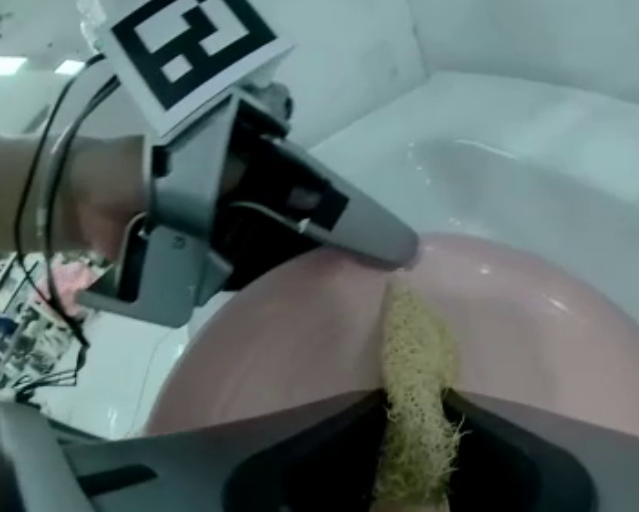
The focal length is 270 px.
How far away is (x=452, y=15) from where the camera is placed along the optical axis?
10.12 inches

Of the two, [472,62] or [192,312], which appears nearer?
[192,312]

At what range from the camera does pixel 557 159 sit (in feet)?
0.488

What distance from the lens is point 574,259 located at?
6.24 inches

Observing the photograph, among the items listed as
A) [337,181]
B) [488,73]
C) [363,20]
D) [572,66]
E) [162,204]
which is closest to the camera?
[162,204]

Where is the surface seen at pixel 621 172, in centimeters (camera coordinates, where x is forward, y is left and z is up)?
(10.9, -20.0, 6.2)

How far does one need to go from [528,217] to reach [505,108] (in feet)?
0.393

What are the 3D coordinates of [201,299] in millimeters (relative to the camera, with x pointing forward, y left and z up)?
(144, 61, -22)

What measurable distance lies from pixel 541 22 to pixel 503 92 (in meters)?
0.087

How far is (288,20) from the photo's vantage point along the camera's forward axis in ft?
0.976

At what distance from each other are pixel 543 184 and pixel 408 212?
0.498 feet

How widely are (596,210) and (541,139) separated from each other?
80 millimetres

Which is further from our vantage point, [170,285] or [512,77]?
[512,77]

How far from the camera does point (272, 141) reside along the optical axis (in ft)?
0.384

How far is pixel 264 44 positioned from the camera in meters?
0.097

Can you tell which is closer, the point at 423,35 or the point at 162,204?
the point at 162,204

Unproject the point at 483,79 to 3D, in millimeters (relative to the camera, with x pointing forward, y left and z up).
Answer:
(260, -185, 223)

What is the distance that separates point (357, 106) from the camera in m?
0.375

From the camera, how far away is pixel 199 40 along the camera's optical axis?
9.4 cm

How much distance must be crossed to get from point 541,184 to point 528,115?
3.23 inches

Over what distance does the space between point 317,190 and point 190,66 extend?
73 millimetres

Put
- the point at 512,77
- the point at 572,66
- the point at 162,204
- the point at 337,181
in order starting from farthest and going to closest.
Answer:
the point at 512,77
the point at 572,66
the point at 337,181
the point at 162,204

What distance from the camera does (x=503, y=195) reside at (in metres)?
0.208
